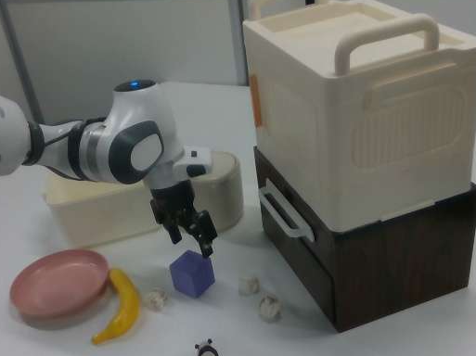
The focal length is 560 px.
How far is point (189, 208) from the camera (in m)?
1.01
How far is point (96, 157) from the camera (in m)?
0.85
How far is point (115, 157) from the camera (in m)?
0.84
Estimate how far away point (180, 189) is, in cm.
98.5
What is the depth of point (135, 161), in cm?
85.5
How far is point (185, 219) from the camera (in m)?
1.02
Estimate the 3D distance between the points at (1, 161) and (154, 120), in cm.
28.7
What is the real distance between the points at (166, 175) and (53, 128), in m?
0.20
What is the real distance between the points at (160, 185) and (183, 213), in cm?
7.9
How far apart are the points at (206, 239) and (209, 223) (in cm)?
2.9
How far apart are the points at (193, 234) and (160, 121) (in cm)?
22.4
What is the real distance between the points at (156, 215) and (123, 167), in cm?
25.9
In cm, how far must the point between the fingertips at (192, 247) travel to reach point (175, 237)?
4.5
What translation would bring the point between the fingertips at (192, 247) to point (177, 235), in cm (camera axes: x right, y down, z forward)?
-3.1, -2.4, 2.3
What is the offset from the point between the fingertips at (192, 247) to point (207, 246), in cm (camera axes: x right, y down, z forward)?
3.1, -0.7, -5.5
